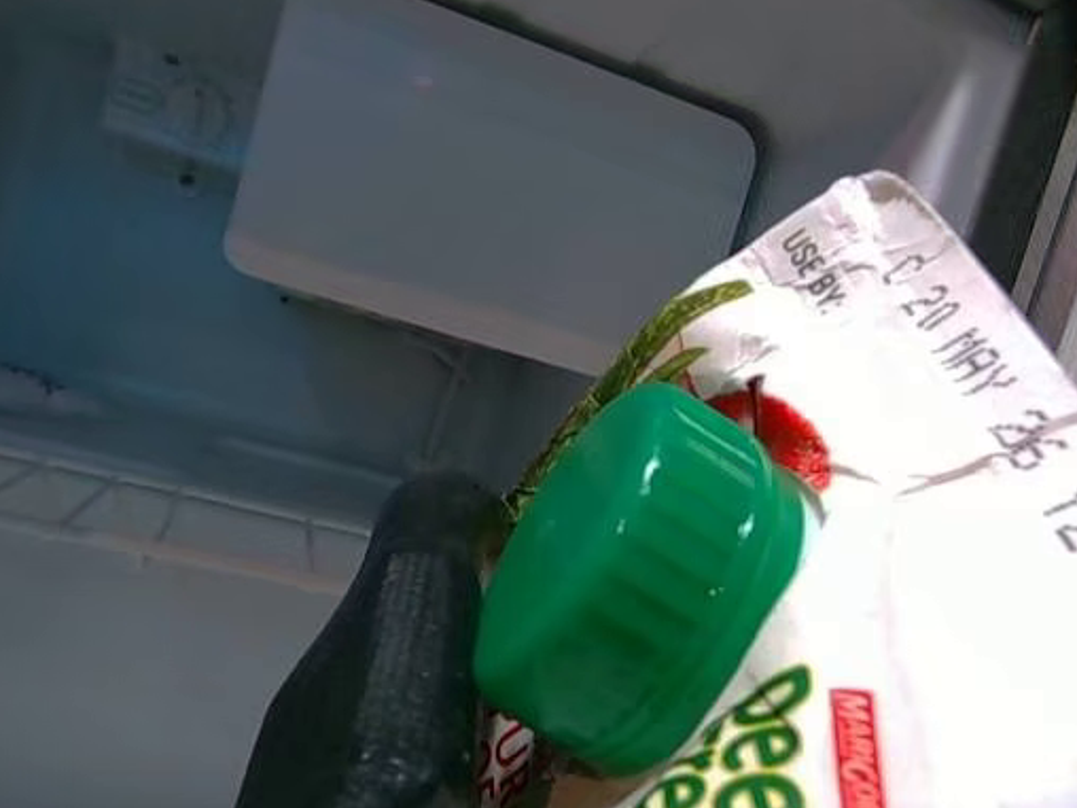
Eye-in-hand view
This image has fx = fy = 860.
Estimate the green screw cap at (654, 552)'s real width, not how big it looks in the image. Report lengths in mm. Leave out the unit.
21
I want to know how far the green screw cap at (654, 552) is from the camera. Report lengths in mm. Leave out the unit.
59
